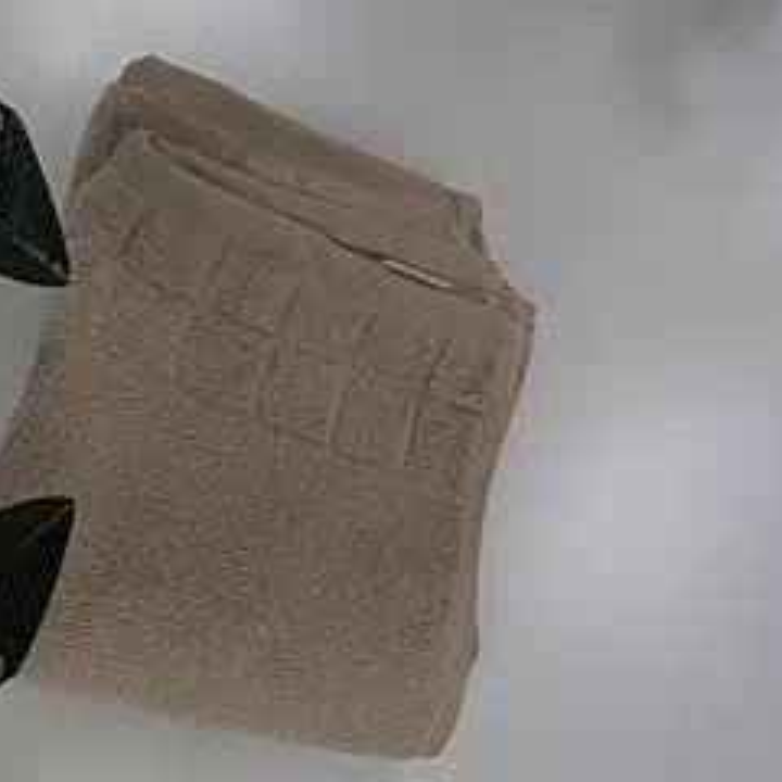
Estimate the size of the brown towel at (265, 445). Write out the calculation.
Actual size ~ 20.9 cm
Opposite edges: (192, 716), (347, 150)
Apparent size = sqrt((347 - 192)**2 + (716 - 150)**2) = 587 px
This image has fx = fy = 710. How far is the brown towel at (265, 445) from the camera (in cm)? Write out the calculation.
Distance from the camera = focal length * actual size / apparent size = 710 * 20.9 / 587 = 25.3 cm
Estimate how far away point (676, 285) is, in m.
0.36
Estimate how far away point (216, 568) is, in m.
0.23
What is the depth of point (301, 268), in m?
0.25
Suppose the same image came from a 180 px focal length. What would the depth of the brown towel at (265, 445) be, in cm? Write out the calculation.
Distance from the camera = focal length * actual size / apparent size = 180 * 20.9 / 587 = 6.4 cm
